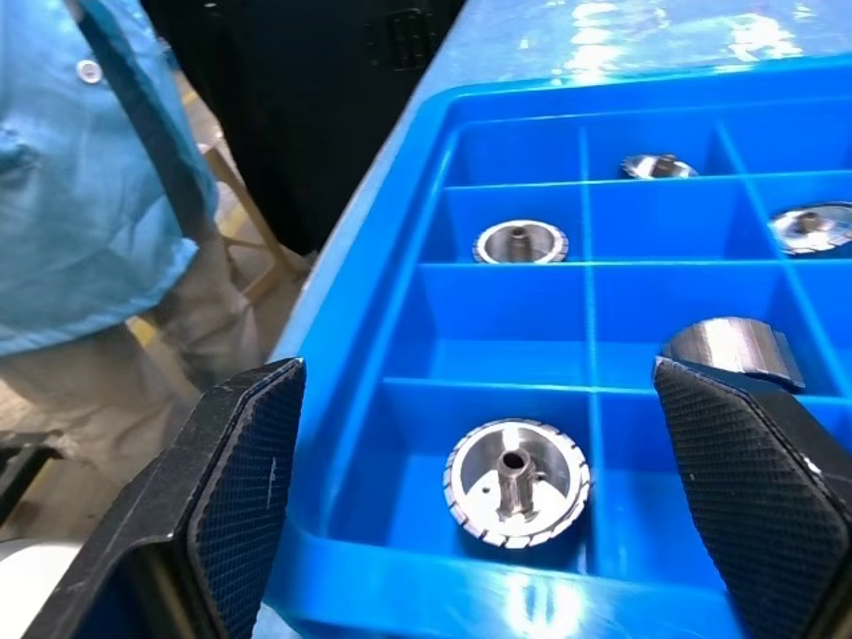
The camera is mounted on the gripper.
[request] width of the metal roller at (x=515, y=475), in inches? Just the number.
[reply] 1.4
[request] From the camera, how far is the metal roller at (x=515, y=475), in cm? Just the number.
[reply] 12.3
